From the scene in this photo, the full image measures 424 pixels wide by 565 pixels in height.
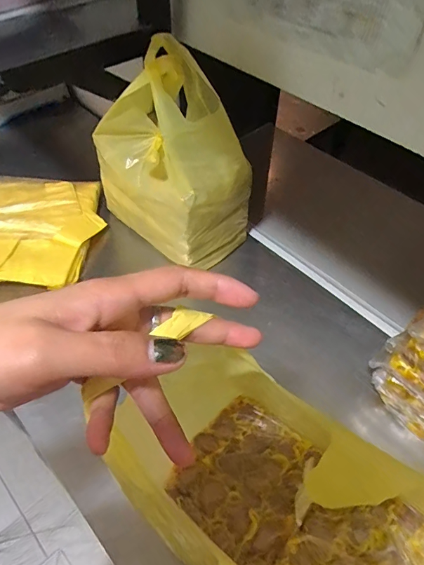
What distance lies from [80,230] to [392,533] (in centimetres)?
63.9

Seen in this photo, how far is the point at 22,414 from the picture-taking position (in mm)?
621

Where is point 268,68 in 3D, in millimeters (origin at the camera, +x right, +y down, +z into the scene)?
(82, -312, 591)

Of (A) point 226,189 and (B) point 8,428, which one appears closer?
(A) point 226,189

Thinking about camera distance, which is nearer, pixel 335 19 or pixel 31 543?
pixel 335 19

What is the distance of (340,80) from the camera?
20.12 inches

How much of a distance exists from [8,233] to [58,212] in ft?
0.30

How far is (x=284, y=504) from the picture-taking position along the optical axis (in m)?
0.36

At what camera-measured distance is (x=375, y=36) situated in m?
0.45

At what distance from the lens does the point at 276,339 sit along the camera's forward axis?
61.3 cm

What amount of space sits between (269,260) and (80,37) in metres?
0.53

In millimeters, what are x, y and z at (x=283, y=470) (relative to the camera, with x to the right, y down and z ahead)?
(67, 177, 383)

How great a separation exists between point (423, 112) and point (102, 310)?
0.46 m

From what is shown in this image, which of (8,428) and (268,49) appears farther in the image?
(8,428)

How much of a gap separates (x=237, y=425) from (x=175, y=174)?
0.35 metres

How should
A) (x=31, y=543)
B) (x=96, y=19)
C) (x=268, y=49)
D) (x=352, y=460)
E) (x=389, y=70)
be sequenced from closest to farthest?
(x=352, y=460)
(x=389, y=70)
(x=268, y=49)
(x=96, y=19)
(x=31, y=543)

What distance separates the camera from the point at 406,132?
19.11 inches

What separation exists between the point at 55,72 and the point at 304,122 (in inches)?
26.53

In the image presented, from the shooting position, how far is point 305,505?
0.35 metres

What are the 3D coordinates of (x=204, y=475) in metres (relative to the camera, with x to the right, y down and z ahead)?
(-0.007, 0.181, 0.380)

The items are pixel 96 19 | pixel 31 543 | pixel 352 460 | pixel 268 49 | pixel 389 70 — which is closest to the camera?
pixel 352 460

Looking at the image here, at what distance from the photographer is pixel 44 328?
0.16 meters

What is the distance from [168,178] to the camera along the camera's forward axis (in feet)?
1.89
